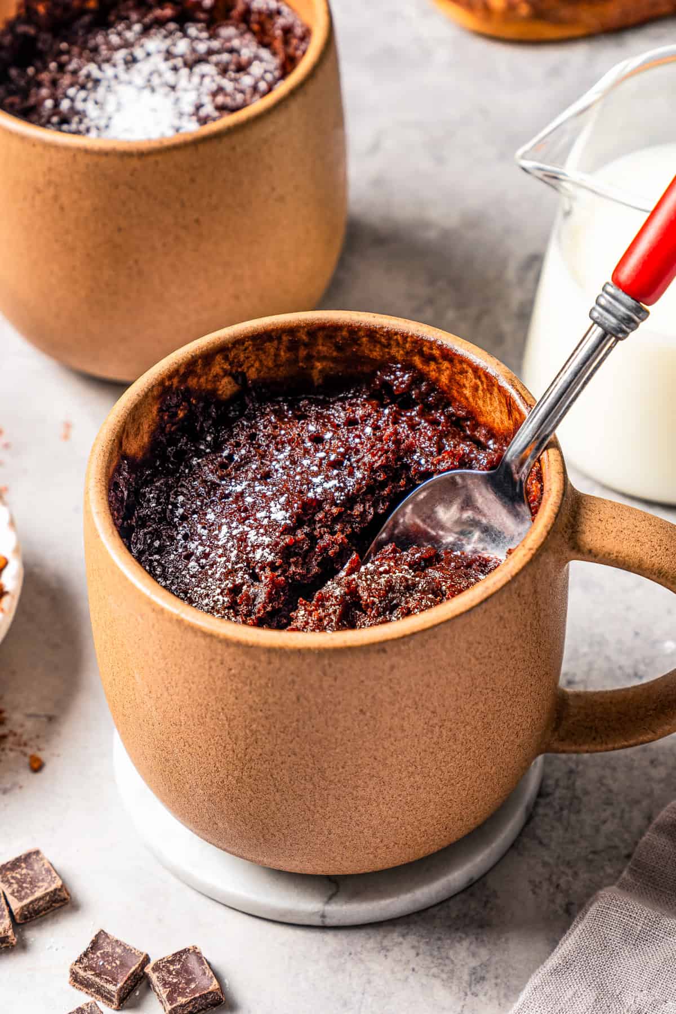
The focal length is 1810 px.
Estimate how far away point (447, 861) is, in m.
0.39
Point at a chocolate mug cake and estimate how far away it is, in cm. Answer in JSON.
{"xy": [298, 499], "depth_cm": 38.2}
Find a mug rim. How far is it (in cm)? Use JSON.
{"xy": [312, 639], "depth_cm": 32.6}
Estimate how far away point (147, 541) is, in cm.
37.6
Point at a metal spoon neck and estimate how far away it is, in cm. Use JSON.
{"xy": [572, 379], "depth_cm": 35.2}
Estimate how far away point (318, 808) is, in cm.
34.6
